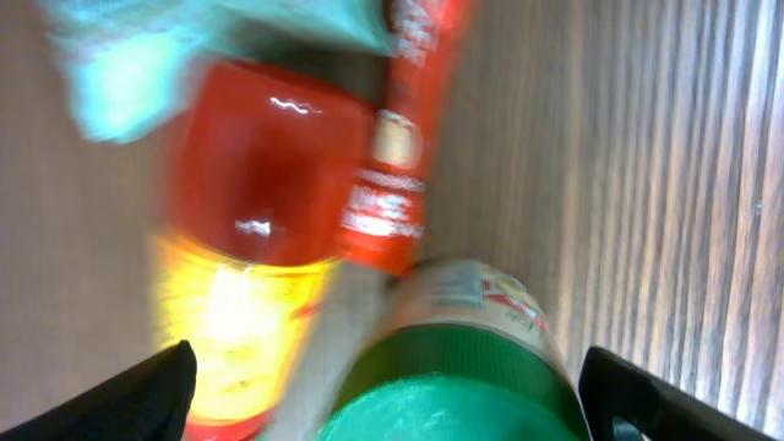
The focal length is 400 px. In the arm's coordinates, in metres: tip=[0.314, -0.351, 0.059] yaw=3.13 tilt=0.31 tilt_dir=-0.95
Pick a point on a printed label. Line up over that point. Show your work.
Printed label: at (238, 305)
Where the gripper would land: (387, 365)
Offset right in the picture ≈ -0.051 m
Offset up in the picture ≈ 0.002 m
Picture right, in the arm's axes = (cos(yaw), sin(yaw)) = (cos(3.13), sin(3.13)) = (-1.000, 0.012)
Picture up, in the arm's axes = (-sin(yaw), cos(yaw)) = (-0.012, -1.000)
Move = offset right * picture right + offset up * picture up = -0.051 * (-1.000, 0.012) + 0.002 * (-0.012, -1.000) = (0.051, -0.003) m
New position = tip + move = (0.314, -0.351) + (0.051, -0.003) = (0.365, -0.354) m
Length of the move = sqrt(0.051^2 + (-0.003)^2) = 0.051 m
Already lined up (within 0.02 m)? 0.051 >= 0.02, so no
